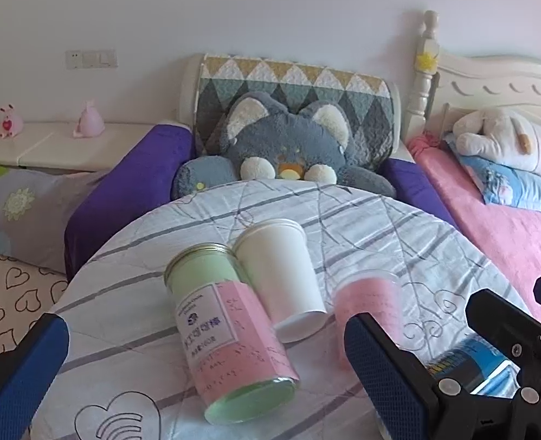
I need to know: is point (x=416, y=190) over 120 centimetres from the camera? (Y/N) N
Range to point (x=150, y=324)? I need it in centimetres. 26.5 centimetres, roughly.
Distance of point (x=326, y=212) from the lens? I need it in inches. It's roughly 17.7 inches from the lens.
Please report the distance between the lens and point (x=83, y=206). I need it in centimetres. 61.8 centimetres, roughly.
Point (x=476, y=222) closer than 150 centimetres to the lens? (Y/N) Y
